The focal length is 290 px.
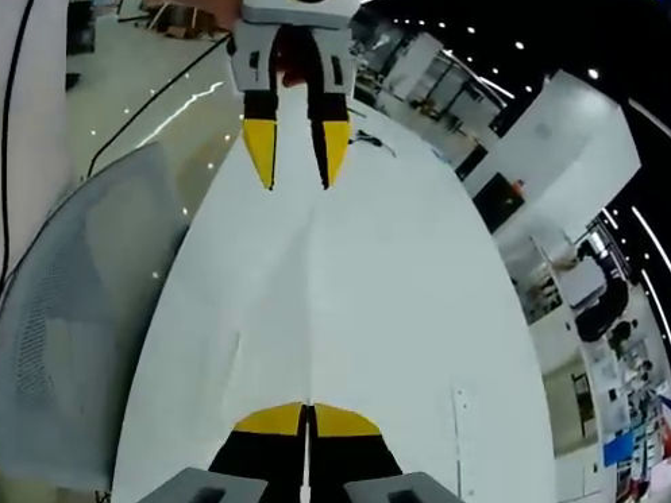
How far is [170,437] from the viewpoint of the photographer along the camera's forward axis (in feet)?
0.779

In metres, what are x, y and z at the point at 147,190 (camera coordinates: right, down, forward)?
(-0.267, -0.092, 0.340)

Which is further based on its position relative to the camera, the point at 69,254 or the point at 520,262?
the point at 520,262

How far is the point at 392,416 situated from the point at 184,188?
1942 mm

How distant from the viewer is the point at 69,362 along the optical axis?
178mm

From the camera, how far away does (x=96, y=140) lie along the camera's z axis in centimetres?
155.7

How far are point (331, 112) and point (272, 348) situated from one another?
0.326 metres

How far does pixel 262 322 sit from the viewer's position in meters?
0.403

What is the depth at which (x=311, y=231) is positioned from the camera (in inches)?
23.15

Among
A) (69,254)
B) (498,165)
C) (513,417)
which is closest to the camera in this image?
(69,254)

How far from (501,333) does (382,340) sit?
0.524 m

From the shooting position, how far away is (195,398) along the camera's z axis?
28.5 centimetres

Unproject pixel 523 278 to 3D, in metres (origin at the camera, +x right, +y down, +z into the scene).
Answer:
(2.147, 0.270, 2.730)

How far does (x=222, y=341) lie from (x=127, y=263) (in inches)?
6.75

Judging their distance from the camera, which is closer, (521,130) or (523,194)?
(523,194)

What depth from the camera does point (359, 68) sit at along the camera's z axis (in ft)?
16.732

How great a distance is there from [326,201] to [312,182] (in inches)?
2.69

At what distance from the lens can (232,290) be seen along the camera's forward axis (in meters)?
0.410

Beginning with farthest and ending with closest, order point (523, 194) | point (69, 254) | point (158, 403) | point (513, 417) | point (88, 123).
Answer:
point (523, 194) > point (88, 123) > point (513, 417) > point (158, 403) > point (69, 254)

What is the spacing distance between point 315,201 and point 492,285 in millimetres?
720

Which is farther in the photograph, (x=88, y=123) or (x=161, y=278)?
(x=88, y=123)

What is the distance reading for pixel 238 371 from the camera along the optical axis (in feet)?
1.108

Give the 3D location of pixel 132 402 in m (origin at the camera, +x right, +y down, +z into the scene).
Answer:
(-0.233, 0.177, 0.236)
